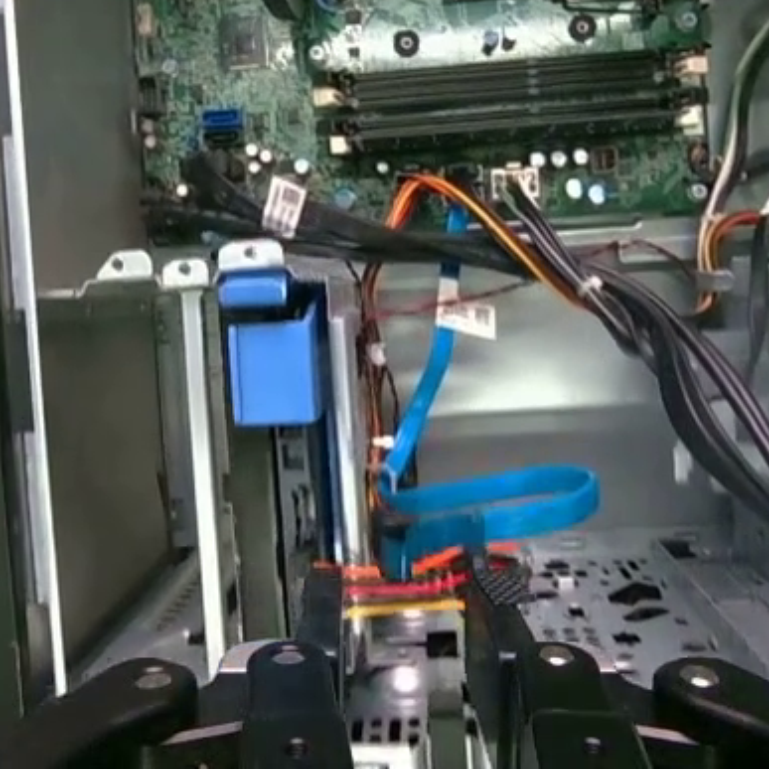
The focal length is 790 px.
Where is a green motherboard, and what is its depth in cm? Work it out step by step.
Position in the image: (434, 52)
Endpoints: (136, 18), (704, 18)
Apparent span = 704 − 136 = 568 px
Real span ≈ 24.5 cm
Depth = focal length × real span ÷ apparent span = 790 × 24.5 ÷ 568 = 34.1 cm
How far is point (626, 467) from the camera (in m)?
0.35
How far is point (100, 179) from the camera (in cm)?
29.4
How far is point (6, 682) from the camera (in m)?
0.20
